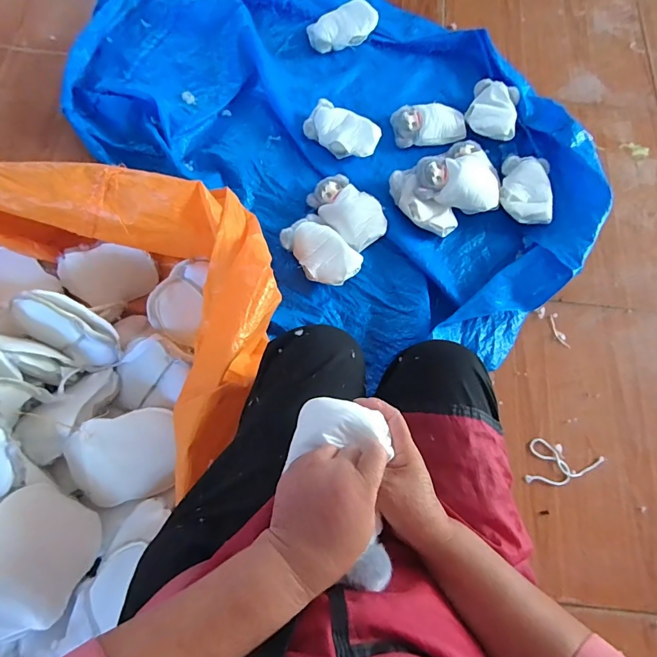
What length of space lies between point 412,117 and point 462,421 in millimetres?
814

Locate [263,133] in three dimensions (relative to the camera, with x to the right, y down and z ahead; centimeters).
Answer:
(-16.4, -49.3, 100.6)

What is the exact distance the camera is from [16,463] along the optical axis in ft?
1.775

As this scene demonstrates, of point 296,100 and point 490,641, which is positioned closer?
point 490,641

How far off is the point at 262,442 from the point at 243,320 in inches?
8.29

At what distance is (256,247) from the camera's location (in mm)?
670

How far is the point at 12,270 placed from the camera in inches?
30.52

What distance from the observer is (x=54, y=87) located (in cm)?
100.8

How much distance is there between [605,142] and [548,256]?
0.434 metres

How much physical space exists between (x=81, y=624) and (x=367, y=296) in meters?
0.711

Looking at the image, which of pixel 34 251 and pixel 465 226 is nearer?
pixel 34 251

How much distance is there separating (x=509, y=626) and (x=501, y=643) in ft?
0.052

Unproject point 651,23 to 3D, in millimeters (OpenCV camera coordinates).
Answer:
(918, -866, 1127)

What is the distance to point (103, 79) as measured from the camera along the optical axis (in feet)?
3.362

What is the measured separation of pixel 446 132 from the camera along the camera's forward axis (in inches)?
38.78

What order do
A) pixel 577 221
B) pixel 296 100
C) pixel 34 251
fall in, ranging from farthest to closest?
pixel 296 100 → pixel 577 221 → pixel 34 251

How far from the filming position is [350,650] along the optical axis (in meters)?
0.284

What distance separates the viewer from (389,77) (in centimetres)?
107.3

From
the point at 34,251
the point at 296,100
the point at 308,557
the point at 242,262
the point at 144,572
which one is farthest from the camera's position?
the point at 296,100

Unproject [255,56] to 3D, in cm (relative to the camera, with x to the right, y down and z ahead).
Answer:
(-18.7, -69.9, 102.1)

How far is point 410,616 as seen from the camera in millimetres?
319

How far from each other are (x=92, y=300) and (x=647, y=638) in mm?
1231

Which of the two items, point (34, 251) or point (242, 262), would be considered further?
point (34, 251)
